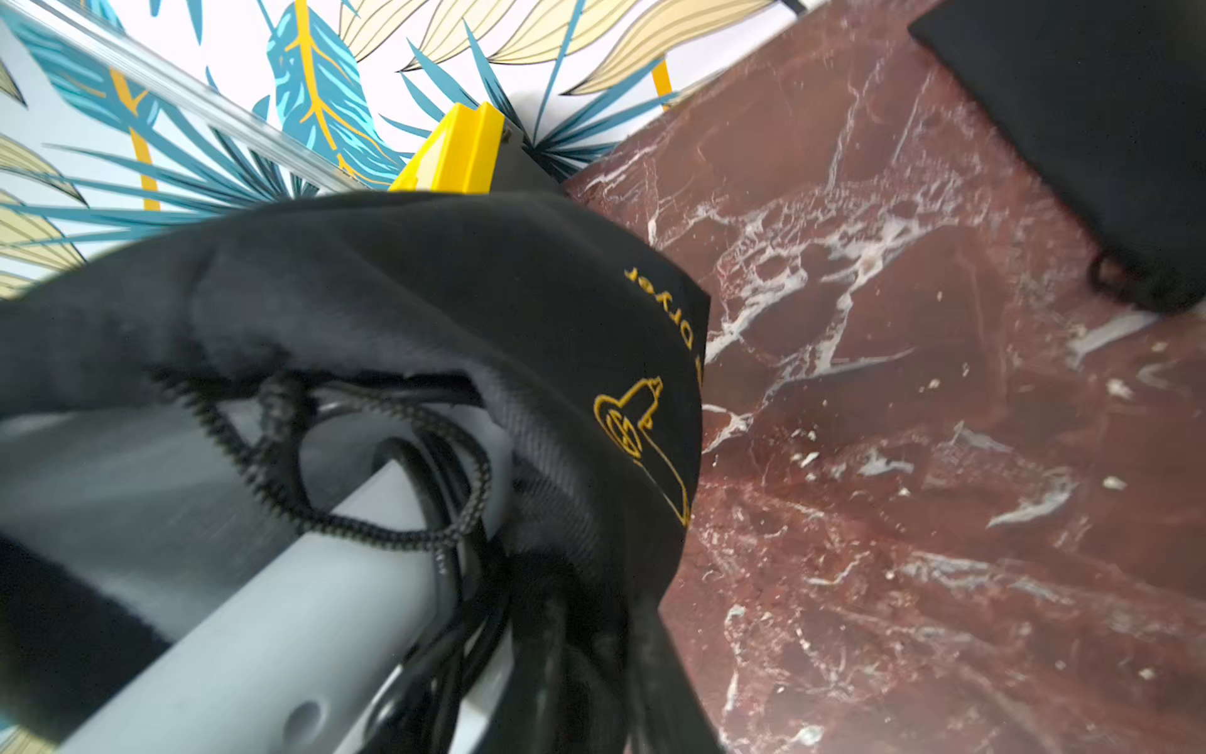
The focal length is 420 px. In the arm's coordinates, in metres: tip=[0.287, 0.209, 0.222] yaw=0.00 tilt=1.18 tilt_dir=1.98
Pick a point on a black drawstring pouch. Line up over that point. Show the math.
Black drawstring pouch: pixel (1086, 76)
Going straight down, the gripper lands at: (866, 637)
Offset right in the picture ≈ 0.185 m
Offset up in the picture ≈ 0.242 m
Picture right, in the arm's axes = (cos(yaw), sin(yaw)) = (cos(0.00), sin(0.00)) = (1.000, 0.000)
Picture up, in the arm's axes = (-sin(yaw), cos(yaw)) = (0.000, 1.000)
Move = offset right × picture right + offset up × picture up = 0.185 × (1.000, 0.000) + 0.242 × (0.000, 1.000) = (0.185, 0.242) m
Target = tip + move = (0.287, 0.209) + (0.185, 0.242) = (0.472, 0.451) m
Length of the move = √(0.185² + 0.242²) = 0.305 m
Lined up already (within 0.02 m)? 0.305 ≥ 0.02, so no
